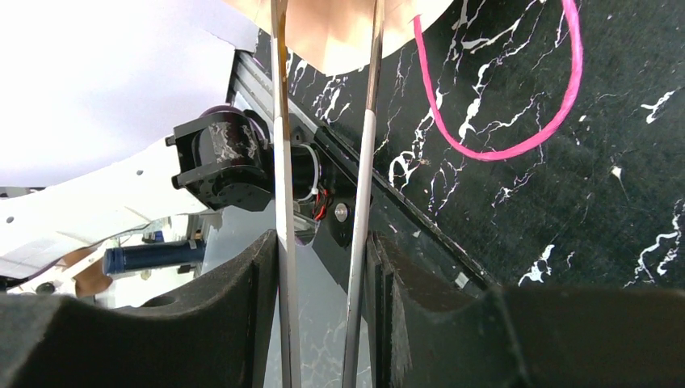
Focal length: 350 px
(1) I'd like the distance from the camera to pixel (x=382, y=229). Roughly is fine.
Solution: 33 cm
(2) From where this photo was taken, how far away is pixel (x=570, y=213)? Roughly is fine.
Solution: 20 cm
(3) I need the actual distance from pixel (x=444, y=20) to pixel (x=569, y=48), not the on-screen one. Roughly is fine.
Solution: 10 cm
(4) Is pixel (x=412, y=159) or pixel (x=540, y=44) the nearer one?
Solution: pixel (x=540, y=44)
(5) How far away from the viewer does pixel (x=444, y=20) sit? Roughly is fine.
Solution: 27 cm
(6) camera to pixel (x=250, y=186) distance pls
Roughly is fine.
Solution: 32 cm
